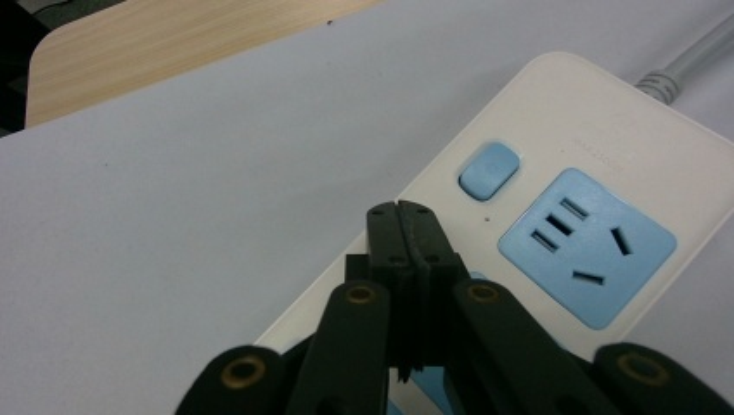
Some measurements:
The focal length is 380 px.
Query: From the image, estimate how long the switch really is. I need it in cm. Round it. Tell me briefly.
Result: It measures roughly 2 cm.
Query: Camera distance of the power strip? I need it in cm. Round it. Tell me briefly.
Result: That's 11 cm.
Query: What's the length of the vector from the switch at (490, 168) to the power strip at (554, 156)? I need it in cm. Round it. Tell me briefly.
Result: Around 2 cm, point to point.
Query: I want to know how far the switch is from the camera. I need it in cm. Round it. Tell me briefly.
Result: About 11 cm from the camera.
